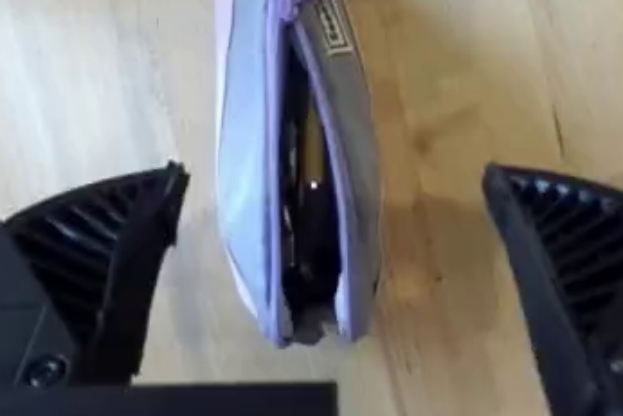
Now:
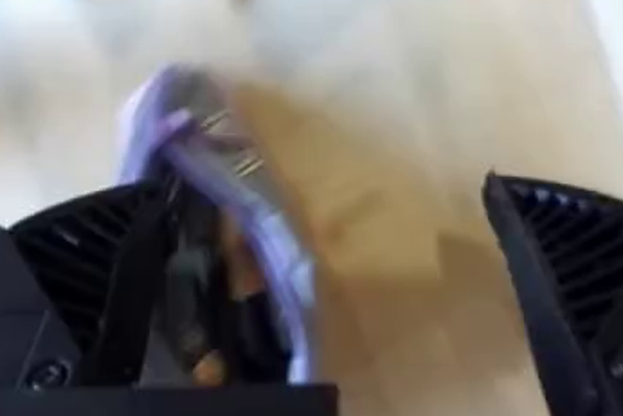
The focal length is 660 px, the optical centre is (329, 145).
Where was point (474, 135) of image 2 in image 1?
[583, 67]
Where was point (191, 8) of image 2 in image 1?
out of view
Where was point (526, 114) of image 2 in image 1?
out of view
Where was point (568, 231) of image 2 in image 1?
on the gripper
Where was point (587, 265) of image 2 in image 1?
on the gripper
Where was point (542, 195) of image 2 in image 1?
on the gripper
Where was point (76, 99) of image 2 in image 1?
out of view
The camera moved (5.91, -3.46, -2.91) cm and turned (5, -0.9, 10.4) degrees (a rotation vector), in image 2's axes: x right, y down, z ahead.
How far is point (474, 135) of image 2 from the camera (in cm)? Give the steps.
Same point in image 1: (583, 67)
Lens distortion: small
Without the rotation = (583, 67) rotated by (-5, 0.9, -10.4) degrees = (579, 79)
Parallax in x = 579 - 474 = 105 px
Pixels from centre = 579 - 329 = 250 px
Depth = (focal length * move right - pixels from centre * move ahead) / parallax = (660 * 5.91 - 250 * (-2.91)) / 105 = (3900.6 - (-727.5)) / 105 = 4628.1 / 105 = 44.1 cm
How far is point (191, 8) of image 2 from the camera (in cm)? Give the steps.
Same point in image 1: out of view, so can't triangulate
Depth: about 44.3 cm
